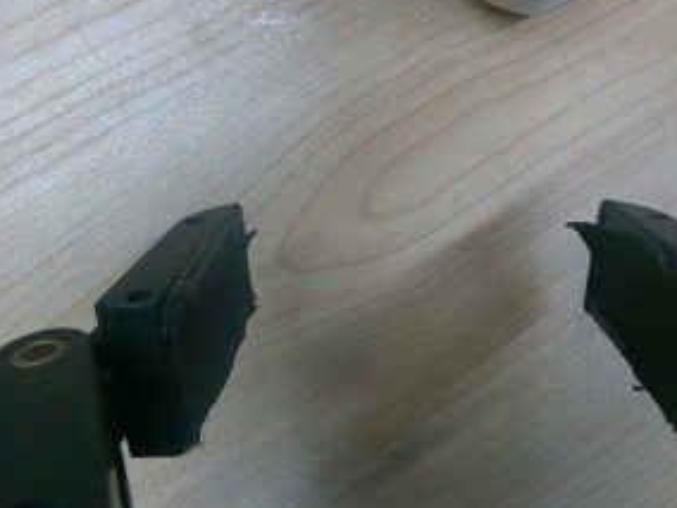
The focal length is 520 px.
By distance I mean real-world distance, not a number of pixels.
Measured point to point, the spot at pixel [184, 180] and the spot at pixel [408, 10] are 7 centimeters apart.
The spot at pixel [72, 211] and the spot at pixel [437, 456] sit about 10 centimeters from each other.
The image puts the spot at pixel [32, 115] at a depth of 12 centimeters.
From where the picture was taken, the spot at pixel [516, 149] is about 12 centimeters away.
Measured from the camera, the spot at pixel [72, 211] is 12 centimeters away.
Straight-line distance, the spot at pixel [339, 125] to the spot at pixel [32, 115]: 7 centimeters.
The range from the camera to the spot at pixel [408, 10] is 12 centimeters.
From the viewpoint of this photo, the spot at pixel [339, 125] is 12 centimeters away.
